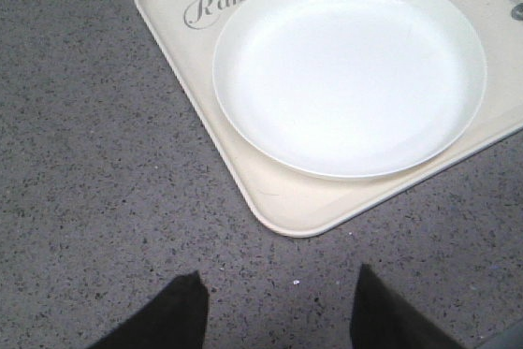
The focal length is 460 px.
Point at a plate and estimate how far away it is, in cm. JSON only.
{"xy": [348, 89], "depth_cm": 32.7}
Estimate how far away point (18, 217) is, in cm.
29.8
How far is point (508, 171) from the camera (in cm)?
29.3
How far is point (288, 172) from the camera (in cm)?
30.1
